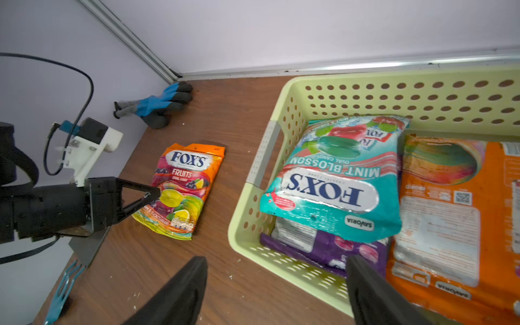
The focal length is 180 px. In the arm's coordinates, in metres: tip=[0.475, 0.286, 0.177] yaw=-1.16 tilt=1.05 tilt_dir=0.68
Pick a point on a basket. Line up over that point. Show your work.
Basket: at (292, 112)
Where the gripper would land: (309, 272)
Error right in the picture ~ -0.001 m
Error up in the picture ~ 0.186 m
Picture right, in the arm's axes = (cos(yaw), sin(yaw)) = (cos(-1.16), sin(-1.16)) = (0.399, -0.917)
Picture up, in the arm's axes = (-sin(yaw), cos(yaw)) = (0.917, 0.399)
Move = error right * picture right + error up * picture up = -0.001 * (0.399, -0.917) + 0.186 * (0.917, 0.399) = (0.170, 0.075) m
New position = tip + move = (0.475, 0.286) + (0.170, 0.075) = (0.645, 0.361) m
Length of the move = sqrt(0.170**2 + 0.075**2) = 0.186 m
Lined up already (within 0.02 m)? 0.186 >= 0.02, so no
